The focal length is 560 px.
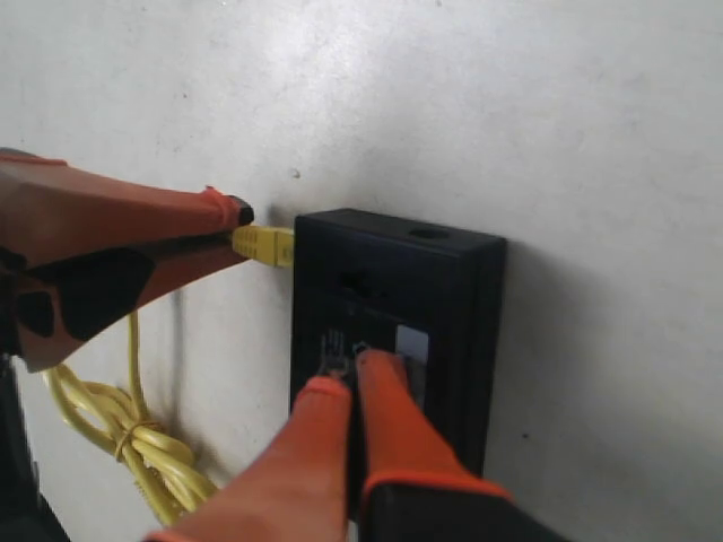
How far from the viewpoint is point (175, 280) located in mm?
168

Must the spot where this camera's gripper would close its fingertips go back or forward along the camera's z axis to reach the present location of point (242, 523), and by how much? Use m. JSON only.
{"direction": "back", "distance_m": 0.059}

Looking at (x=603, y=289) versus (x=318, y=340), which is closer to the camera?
(x=603, y=289)

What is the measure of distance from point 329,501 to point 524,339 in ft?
0.288

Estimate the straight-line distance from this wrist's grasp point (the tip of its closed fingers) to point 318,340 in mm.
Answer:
30

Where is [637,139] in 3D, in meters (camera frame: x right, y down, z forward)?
(0.059, -0.023, 0.119)

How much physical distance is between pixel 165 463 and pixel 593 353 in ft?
0.580

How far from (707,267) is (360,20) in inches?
4.39

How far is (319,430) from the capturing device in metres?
0.085

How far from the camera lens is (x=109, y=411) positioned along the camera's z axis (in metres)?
0.252

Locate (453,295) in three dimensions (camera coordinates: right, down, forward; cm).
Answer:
(2.0, 1.0, 11.9)

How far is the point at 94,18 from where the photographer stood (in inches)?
10.75

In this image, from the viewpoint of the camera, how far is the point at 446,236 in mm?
134

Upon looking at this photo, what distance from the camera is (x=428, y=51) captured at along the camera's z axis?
150mm

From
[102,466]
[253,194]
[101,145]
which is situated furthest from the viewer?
[102,466]

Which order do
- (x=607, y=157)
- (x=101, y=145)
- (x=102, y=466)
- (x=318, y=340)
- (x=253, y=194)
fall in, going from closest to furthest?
(x=607, y=157)
(x=318, y=340)
(x=253, y=194)
(x=101, y=145)
(x=102, y=466)

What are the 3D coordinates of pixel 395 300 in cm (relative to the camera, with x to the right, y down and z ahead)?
(0.8, 1.2, 12.8)

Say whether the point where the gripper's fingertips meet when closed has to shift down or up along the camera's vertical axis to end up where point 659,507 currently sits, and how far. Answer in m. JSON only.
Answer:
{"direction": "down", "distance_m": 0.026}

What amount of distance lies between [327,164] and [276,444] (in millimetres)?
114

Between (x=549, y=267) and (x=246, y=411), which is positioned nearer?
(x=549, y=267)

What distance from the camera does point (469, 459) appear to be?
0.462 feet

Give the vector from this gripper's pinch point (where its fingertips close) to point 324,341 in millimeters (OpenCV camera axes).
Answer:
(-9, -7, 25)

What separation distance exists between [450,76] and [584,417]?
91 millimetres

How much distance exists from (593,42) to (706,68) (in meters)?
0.023

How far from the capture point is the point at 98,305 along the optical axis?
151 mm

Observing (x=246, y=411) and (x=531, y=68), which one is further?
(x=246, y=411)

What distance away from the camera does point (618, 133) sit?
121 millimetres
